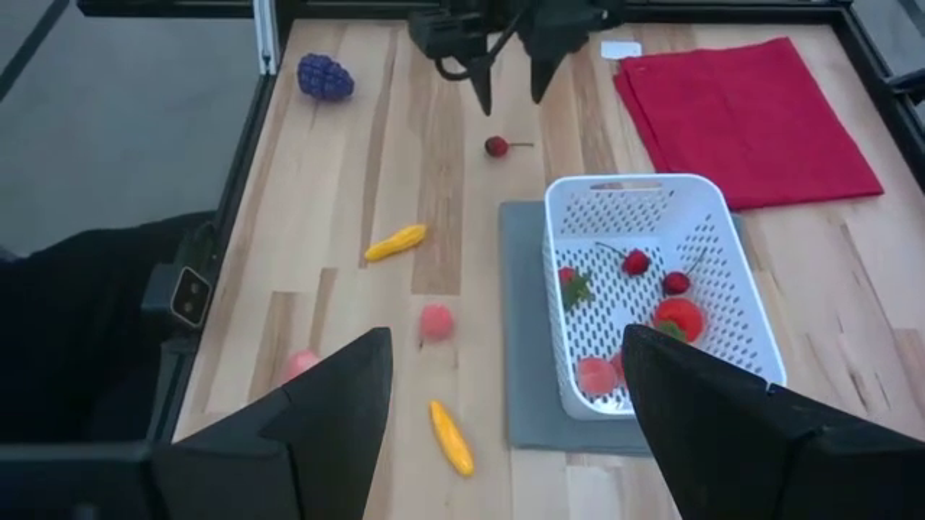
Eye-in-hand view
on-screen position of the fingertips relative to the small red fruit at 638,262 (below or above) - below
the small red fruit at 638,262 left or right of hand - right
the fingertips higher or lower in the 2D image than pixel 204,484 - higher
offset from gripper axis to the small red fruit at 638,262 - 14.9cm right, then 9.6cm down
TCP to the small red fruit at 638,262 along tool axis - 30.9cm
